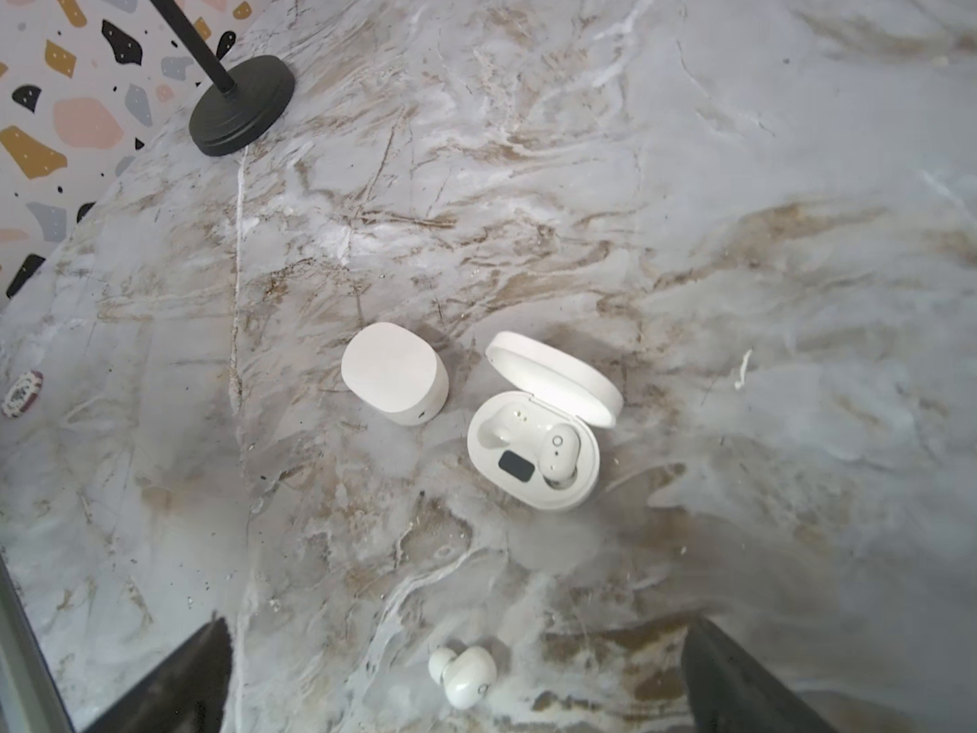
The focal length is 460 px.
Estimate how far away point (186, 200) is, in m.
0.429
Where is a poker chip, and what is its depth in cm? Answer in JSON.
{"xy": [23, 393], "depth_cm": 38.6}
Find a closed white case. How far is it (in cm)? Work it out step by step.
Pixel: (394, 371)
Edges: (351, 340), (443, 406)
Span in pixels = sqrt((443 - 351)^2 + (406 - 340)^2) = 113 px
True span: about 6.1 cm
Depth = focal length * true span / span in pixels = 460 * 6.1 / 113 = 24.8 cm
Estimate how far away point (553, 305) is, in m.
0.244
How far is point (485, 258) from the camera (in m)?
0.273
